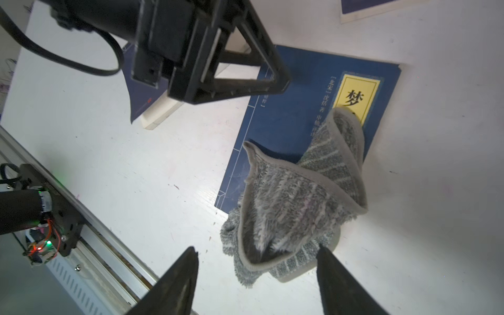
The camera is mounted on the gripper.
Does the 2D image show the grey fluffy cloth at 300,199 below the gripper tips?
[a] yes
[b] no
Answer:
[b] no
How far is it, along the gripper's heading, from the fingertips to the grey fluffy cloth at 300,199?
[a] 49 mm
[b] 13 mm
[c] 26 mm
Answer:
[a] 49 mm
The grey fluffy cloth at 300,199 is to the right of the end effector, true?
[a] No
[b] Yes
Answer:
[b] Yes
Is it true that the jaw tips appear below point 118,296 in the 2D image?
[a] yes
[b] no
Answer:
[b] no
